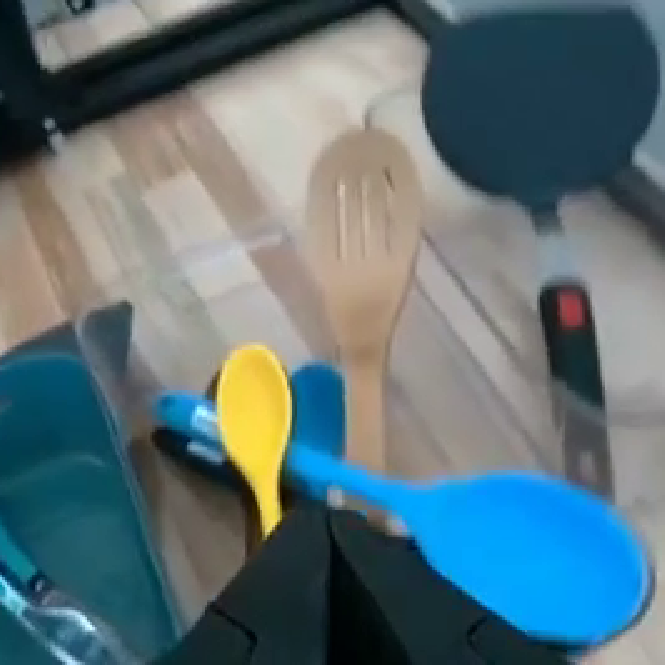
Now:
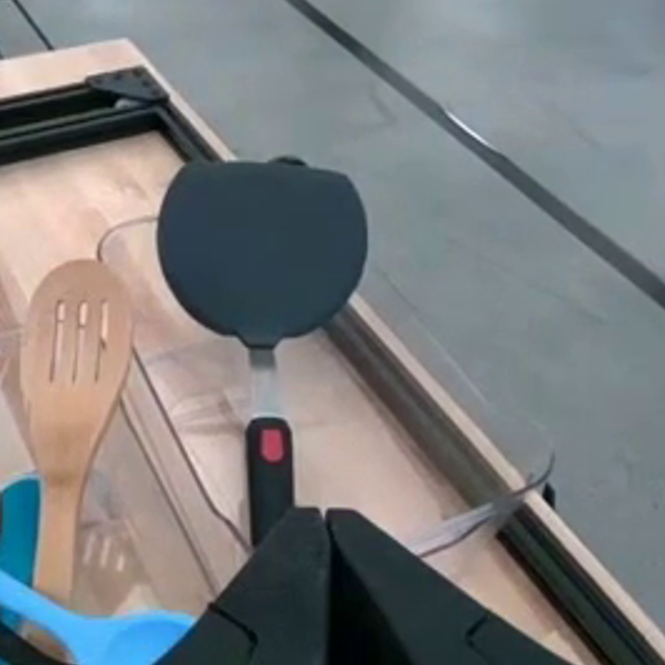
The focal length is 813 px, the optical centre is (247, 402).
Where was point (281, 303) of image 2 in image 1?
[562, 158]
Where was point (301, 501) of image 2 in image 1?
[608, 366]
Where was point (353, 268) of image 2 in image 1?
[643, 107]
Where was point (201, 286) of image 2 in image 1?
[474, 152]
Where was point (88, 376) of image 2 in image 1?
[378, 250]
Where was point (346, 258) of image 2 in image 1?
[635, 97]
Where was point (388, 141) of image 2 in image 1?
hidden
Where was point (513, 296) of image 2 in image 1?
out of view
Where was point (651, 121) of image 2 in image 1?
out of view
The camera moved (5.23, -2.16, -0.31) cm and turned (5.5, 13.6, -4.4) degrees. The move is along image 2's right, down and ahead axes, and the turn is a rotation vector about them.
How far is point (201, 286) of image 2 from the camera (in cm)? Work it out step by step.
Same point in image 1: (474, 152)
Lens distortion: small
With the camera's turn undone = (474, 152) rotated by (-5.5, -13.6, 4.4) degrees = (287, 253)
Disparity in x = 287 - 201 = 86 px
Pixels from centre = 287 - 247 = 40 px
Depth = (focal length * move right - pixels from centre * move ahead) / disparity = (813 * 5.23 - 40 * (-0.31)) / 86 = (4251.99 - (-12.4)) / 86 = 4264.39 / 86 = 49.6 cm
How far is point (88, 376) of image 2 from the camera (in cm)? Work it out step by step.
Same point in image 1: (378, 250)
Lens distortion: small
With the camera's turn undone = (378, 250) rotated by (-5.5, -13.6, 4.4) degrees = (191, 334)
Disparity in x = 191 - 88 = 103 px
Pixels from centre = 191 - 247 = -56 px
Depth = (focal length * move right - pixels from centre * move ahead) / disparity = (813 * 5.23 - (-56) * (-0.31)) / 103 = (4251.99 - 17.36) / 103 = 4234.63 / 103 = 41.1 cm
